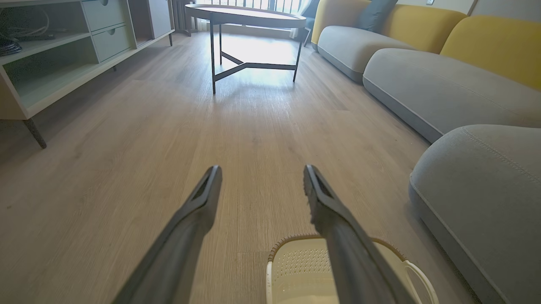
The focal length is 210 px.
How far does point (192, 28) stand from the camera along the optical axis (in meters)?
2.96

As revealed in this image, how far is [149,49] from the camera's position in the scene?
2060mm

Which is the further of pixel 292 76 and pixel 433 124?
pixel 292 76

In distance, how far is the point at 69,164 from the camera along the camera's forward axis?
29.88 inches

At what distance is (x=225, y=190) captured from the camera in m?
0.73

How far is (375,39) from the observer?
1.70 m

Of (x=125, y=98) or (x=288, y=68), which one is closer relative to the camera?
(x=125, y=98)

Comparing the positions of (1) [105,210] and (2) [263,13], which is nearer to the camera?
(1) [105,210]

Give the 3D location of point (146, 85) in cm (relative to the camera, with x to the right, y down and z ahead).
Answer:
(-81.0, -39.9, 135.9)

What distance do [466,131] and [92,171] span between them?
1193 mm

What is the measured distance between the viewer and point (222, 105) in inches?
48.61

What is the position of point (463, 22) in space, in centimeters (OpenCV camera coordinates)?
(137.3, -87.0, 137.4)

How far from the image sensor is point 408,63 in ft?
3.96

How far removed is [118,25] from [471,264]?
74.71 inches

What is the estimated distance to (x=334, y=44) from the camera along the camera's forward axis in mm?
2076

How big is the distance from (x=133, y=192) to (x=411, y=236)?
91.5 cm

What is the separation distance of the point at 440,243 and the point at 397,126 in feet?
2.62
